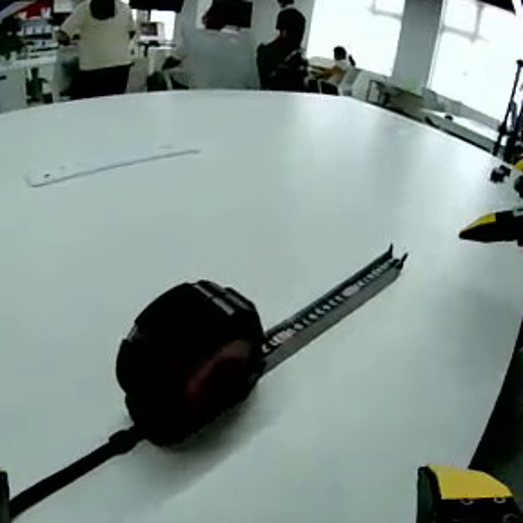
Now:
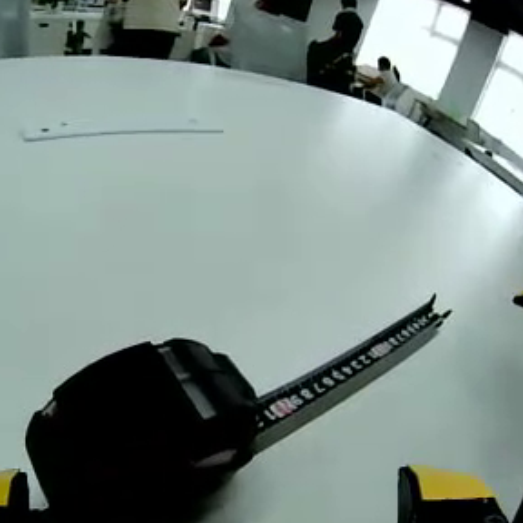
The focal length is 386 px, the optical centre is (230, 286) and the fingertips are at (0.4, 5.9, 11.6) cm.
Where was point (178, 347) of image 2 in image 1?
[203, 284]
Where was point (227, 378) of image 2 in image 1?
[235, 296]
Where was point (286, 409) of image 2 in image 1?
[284, 338]
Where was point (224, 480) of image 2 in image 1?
[249, 389]
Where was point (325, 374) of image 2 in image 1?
[311, 312]
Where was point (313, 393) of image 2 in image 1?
[303, 325]
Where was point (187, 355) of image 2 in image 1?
[209, 286]
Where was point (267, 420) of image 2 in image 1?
[272, 346]
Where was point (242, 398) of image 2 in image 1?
[246, 306]
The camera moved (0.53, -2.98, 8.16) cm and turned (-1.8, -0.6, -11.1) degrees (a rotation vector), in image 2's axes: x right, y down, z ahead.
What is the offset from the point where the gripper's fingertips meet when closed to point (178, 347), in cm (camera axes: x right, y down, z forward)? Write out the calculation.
In image 1: (203, 284)
Lens distortion: small
With the camera's turn undone = (203, 284) rotated by (1.8, 0.6, 11.1) degrees = (209, 267)
Parallax in y = 267 − 347 = -80 px
Pixels from centre = 267 − 286 = -19 px
Depth = (focal length × move down − pixels from centre × move ahead) / parallax = (386 × (-2.98) − (-19) × 8.16) / (-80) = (-1150.28 − (-155.04)) / (-80) = -995.24 / (-80) = 12.4 cm
Right of the camera = (x − centre x) × depth / focal length = (178 − 230) × 12.4 / 386 = -1.7 cm
Down from the camera = (y − centre y) × depth / focal length = (347 − 286) × 12.4 / 386 = 2.0 cm
Offset = (right, down, depth) − fingertips = (-1.7, 2.0, 12.4) − (0.4, 5.9, 11.6) = (-2.1, -3.9, 0.8) cm
Between the fingers? no
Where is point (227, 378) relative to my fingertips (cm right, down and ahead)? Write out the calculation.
In image 1: (235, 296)
Lens distortion: small
With the camera's turn undone = (235, 296) rotated by (1.8, 0.6, 11.1) degrees = (238, 285)
Parallax in y = 285 − 378 = -93 px
Pixels from centre = 285 − 286 = -1 px
Depth = (focal length × move down − pixels from centre × move ahead) / parallax = (386 × (-2.98) − (-1) × 8.16) / (-93) = (-1150.28 − (-8.16)) / (-93) = -1142.12 / (-93) = 12.3 cm
Right of the camera = (x − centre x) × depth / focal length = (227 − 230) × 12.3 / 386 = -0.1 cm
Down from the camera = (y − centre y) × depth / focal length = (378 − 286) × 12.3 / 386 = 2.9 cm
Offset = (right, down, depth) − fingertips = (-0.1, 2.9, 12.3) − (0.4, 5.9, 11.6) = (-0.5, -3.0, 0.7) cm
Between the fingers? no
